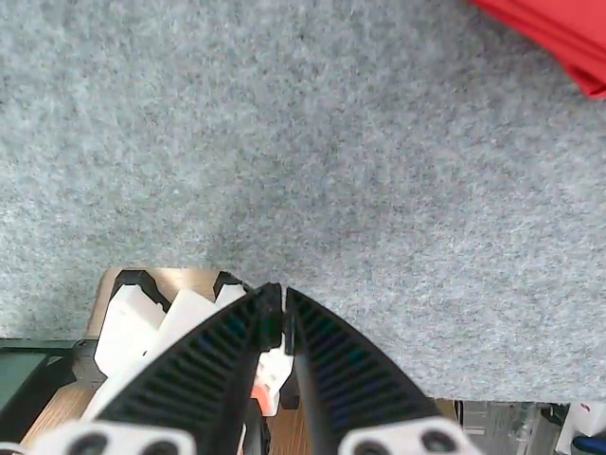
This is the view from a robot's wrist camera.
(1) What's the camera depth reading for pixel [144, 166]? Roughly is fine.
Solution: 0.19 meters.
(2) Where along the depth axis is pixel [131, 154], counting from the camera? Roughly is fine.
Solution: 0.19 meters.
(3) Pixel [498, 49] — depth? Roughly is fine.
Solution: 0.15 meters.
